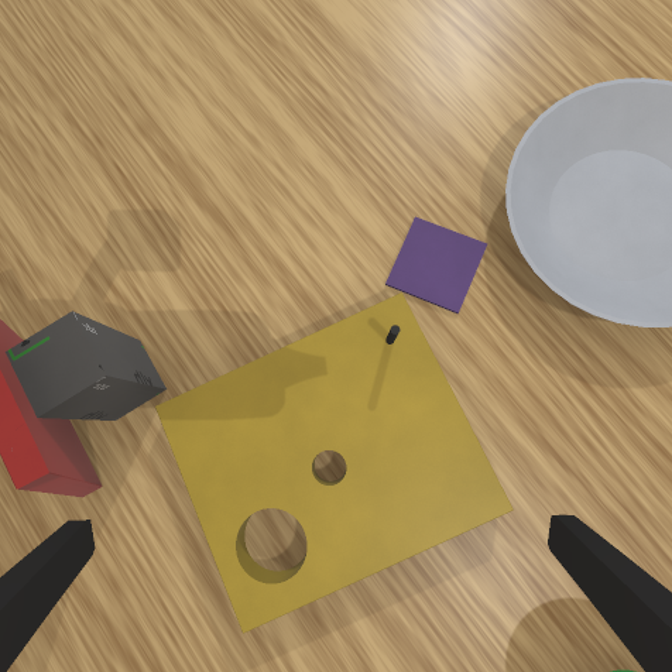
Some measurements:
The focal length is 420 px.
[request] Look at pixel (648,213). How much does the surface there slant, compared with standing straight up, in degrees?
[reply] 90
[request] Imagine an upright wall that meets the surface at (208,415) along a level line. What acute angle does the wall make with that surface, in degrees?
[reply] 90
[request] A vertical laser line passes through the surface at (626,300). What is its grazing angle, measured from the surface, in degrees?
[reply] 57
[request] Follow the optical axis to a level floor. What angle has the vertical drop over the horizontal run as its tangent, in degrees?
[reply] 77
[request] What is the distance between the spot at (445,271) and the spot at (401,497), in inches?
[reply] 6
